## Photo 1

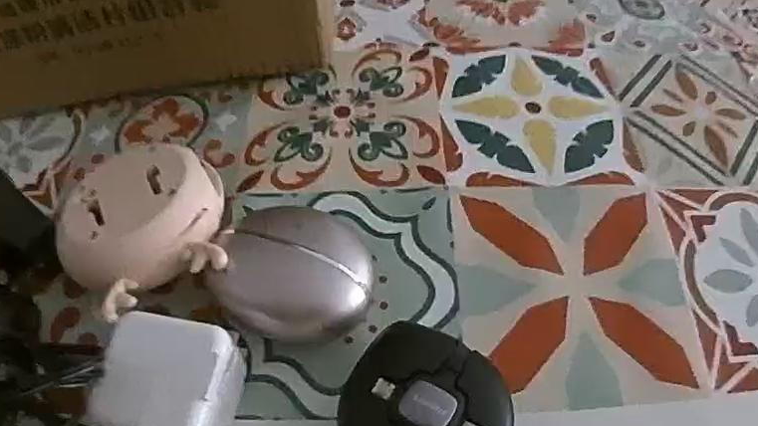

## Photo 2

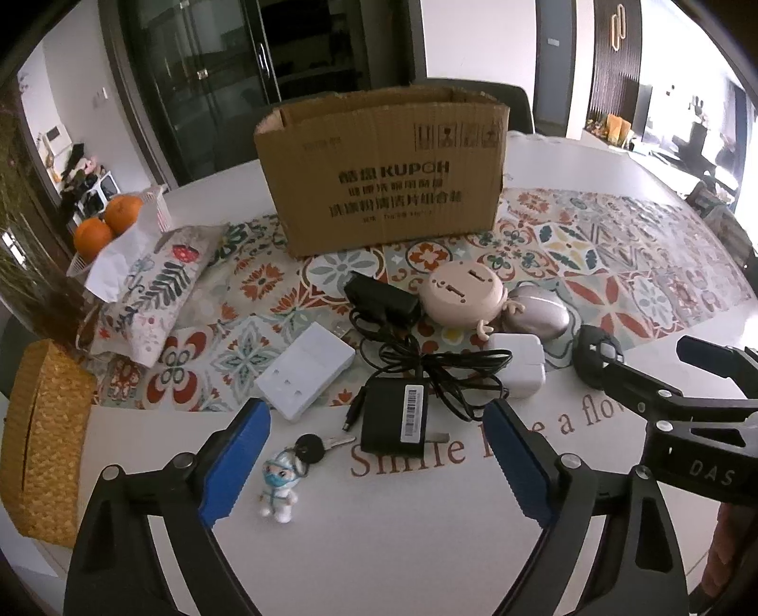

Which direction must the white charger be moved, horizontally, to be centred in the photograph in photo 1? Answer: right
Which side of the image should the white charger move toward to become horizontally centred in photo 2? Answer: left
